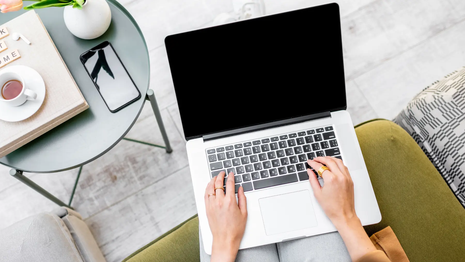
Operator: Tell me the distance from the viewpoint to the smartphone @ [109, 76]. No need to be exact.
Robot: About 830 millimetres from the camera.
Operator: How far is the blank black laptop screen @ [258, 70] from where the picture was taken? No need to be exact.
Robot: The camera is 774 millimetres from the blank black laptop screen @ [258, 70].
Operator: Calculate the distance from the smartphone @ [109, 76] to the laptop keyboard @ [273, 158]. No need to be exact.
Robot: About 399 millimetres.
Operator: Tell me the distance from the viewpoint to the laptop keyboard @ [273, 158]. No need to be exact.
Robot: I'd estimate 781 millimetres.
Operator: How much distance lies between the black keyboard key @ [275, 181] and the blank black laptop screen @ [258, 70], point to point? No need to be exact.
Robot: I get 228 millimetres.
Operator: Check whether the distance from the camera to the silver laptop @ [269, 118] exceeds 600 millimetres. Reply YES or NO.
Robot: YES
